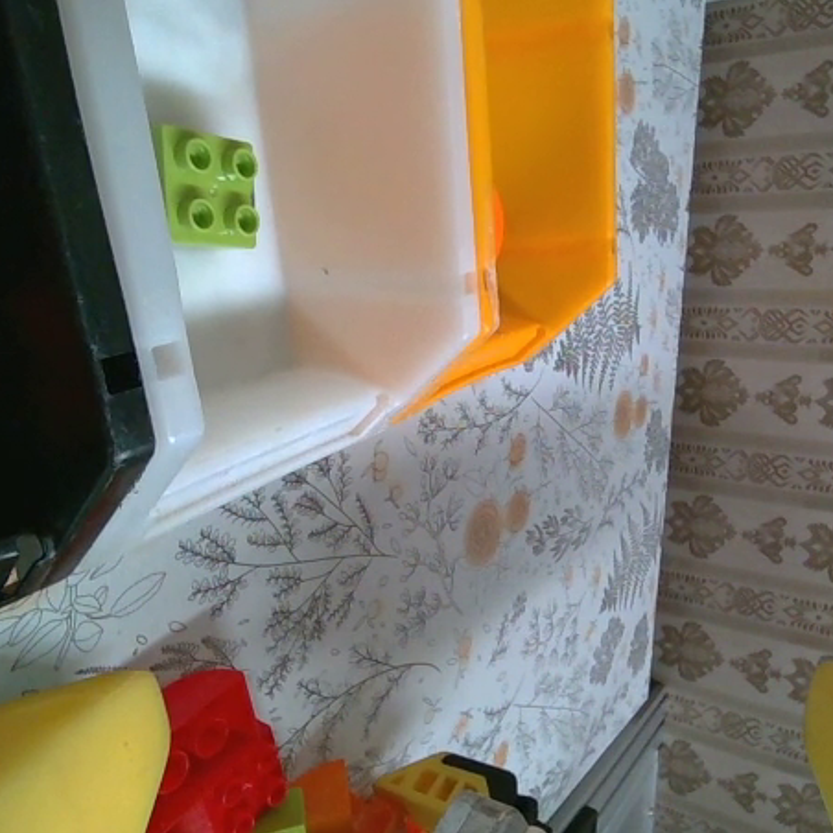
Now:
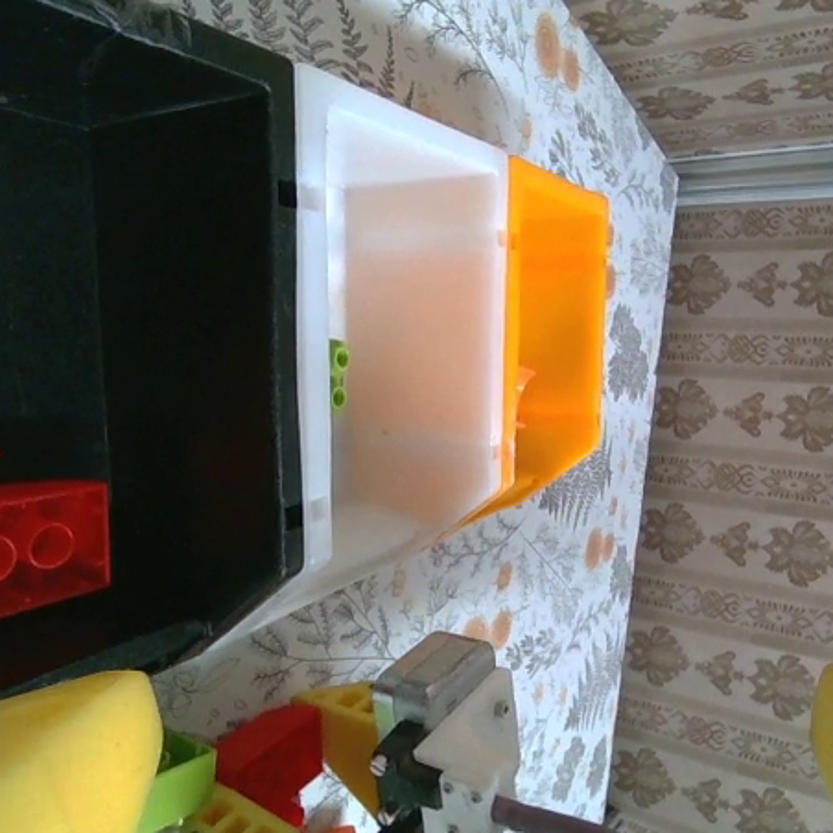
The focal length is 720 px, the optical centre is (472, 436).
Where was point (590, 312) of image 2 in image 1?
[595, 101]
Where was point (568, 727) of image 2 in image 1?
[604, 608]
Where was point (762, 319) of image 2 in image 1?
[813, 134]
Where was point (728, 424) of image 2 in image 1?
[775, 264]
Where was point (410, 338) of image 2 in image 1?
[342, 136]
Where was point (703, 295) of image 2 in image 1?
[741, 112]
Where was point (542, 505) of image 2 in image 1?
[558, 367]
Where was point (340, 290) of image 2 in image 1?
[245, 80]
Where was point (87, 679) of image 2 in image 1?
on the gripper
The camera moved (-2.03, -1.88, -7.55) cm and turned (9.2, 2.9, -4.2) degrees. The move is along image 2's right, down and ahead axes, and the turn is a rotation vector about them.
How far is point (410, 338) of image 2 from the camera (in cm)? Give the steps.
In image 1: (342, 136)
Lens distortion: small
Without the rotation = (342, 136) rotated by (-9.2, -2.9, 4.2) degrees = (329, 253)
Parallax in y = 253 − 338 = -85 px
Pixels from centre = 253 − 436 = -183 px
Depth = (focal length × move down − pixels from centre × move ahead) / parallax = (720 × (-1.88) − (-183) × (-7.55)) / (-85) = (-1353.6 − 1381.65) / (-85) = -2735.25 / (-85) = 32.2 cm
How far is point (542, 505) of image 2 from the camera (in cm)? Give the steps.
In image 1: (558, 367)
Lens distortion: small
Without the rotation = (558, 367) rotated by (-9.2, -2.9, 4.2) degrees = (522, 488)
Parallax in x = 522 − 542 = -20 px
Pixels from centre = 522 − 472 = 50 px
Depth = (focal length × move right − pixels from centre × move ahead) / parallax = (720 × (-2.03) − 50 × (-7.55)) / (-20) = (-1461.6 − (-377.5)) / (-20) = -1084.1 / (-20) = 54.2 cm
